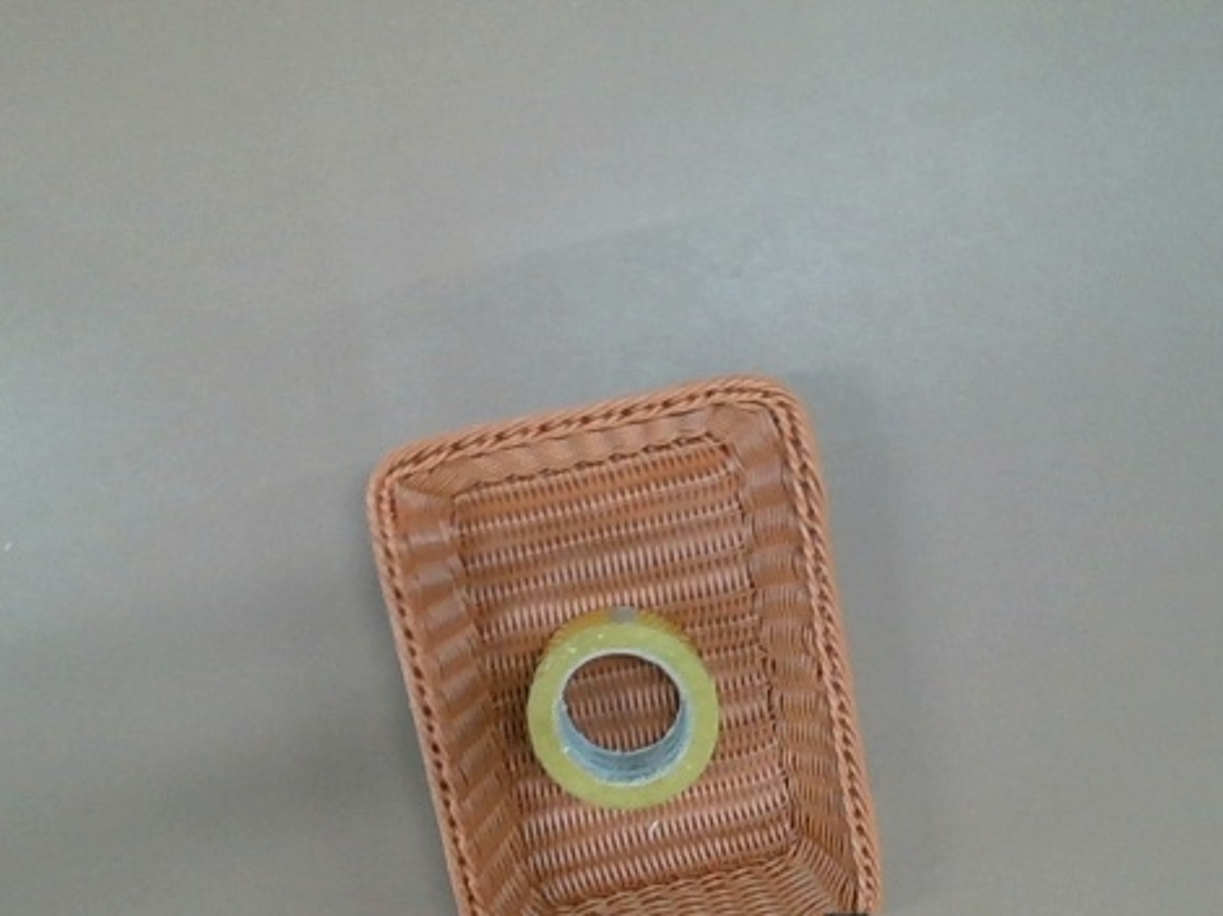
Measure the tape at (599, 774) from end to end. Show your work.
Real span ~ 11.5 cm
Opposite edges: (593, 803), (655, 618)
Span in pixels = sqrt((655 - 593)**2 + (803 - 618)**2) = 195 px
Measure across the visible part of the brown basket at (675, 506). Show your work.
Real span ~ 24.2 cm
Opposite edges: (419, 737), (845, 651)
Span in pixels = sqrt((845 - 419)**2 + (737 - 651)**2) = 435 px
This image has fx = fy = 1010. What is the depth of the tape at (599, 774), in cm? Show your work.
Distance from the camera = focal length * real span / span in pixels = 1010 * 11.5 / 195 = 59.6 cm
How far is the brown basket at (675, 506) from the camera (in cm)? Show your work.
Distance from the camera = focal length * real span / span in pixels = 1010 * 24.2 / 435 = 56.2 cm
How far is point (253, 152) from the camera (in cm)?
57.5
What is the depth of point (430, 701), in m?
0.567
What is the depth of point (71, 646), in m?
0.626
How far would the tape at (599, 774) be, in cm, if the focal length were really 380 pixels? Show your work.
Distance from the camera = focal length * real span / span in pixels = 380 * 11.5 / 195 = 22.4 cm
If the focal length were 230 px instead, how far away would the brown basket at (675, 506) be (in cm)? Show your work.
Distance from the camera = focal length * real span / span in pixels = 230 * 24.2 / 435 = 12.8 cm
